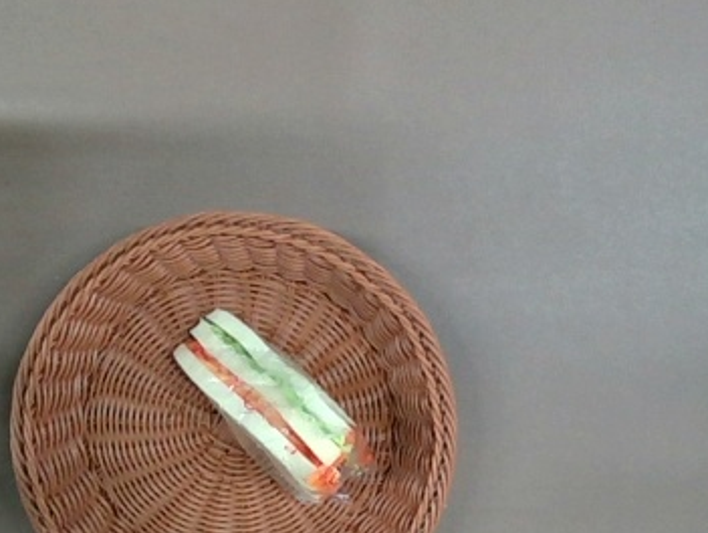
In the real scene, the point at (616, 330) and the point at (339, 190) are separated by 22.7 cm, point to point.
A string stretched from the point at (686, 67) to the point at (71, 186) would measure 44.7 cm.
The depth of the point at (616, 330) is 58.2 cm.
